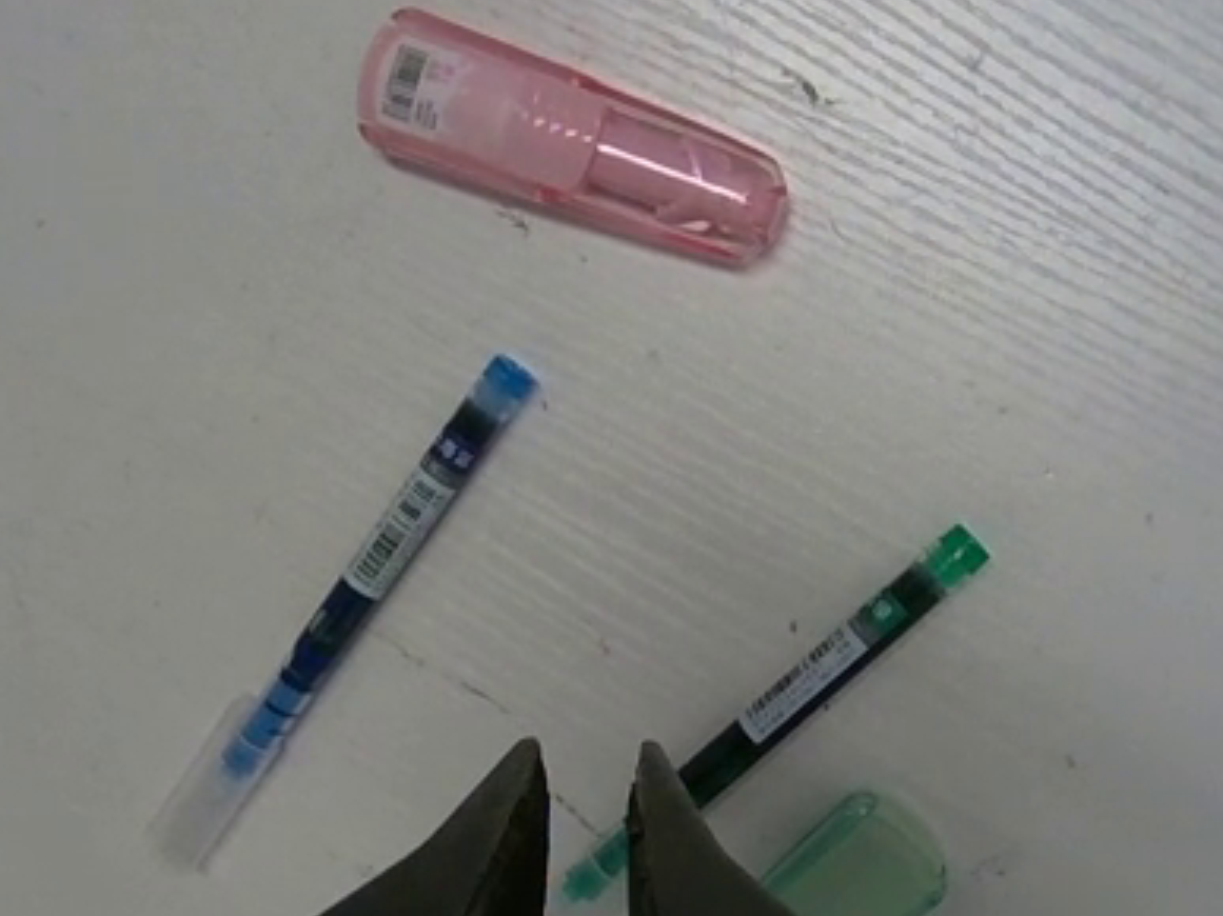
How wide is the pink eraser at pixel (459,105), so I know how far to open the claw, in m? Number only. 0.024
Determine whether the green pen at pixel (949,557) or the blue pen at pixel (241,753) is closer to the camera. green pen
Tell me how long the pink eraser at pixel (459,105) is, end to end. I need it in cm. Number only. 8.5
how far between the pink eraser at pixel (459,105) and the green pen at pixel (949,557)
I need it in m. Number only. 0.127
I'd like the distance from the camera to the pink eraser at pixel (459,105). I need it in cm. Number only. 23.4
